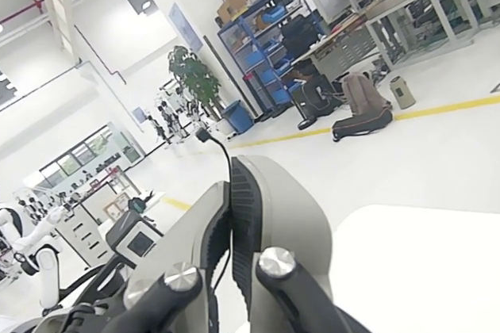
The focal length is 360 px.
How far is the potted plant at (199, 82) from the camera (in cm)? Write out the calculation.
True size ≈ 129.6 cm
Edge pixels: (171, 50), (222, 108)
Size in pixels = √((222 − 171)² + (108 − 50)²) = 77 px
Depth = focal length × true size ÷ size in pixels = 360 × 129.6 ÷ 77 = 605.9 cm
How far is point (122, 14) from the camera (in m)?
7.36
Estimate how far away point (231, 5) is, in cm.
499.5
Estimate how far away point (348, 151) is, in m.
2.90
